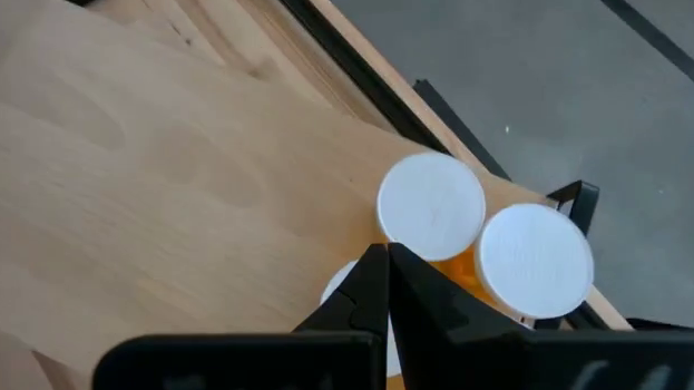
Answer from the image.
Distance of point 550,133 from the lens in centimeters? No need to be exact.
Estimated at 122 centimetres.
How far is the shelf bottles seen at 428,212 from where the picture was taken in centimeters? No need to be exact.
I'd estimate 14 centimetres.
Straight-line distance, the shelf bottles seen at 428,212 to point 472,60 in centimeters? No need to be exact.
approx 131 centimetres
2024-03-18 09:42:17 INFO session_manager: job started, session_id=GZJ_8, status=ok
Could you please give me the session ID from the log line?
GZJ_8
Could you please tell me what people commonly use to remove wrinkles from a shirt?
A clothes iron
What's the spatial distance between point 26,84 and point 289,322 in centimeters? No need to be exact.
Straight line: 22 centimetres.
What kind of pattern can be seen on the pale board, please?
A faint wood grain
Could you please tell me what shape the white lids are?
The white lids are round.
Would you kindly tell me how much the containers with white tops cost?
Can't tell from the photo
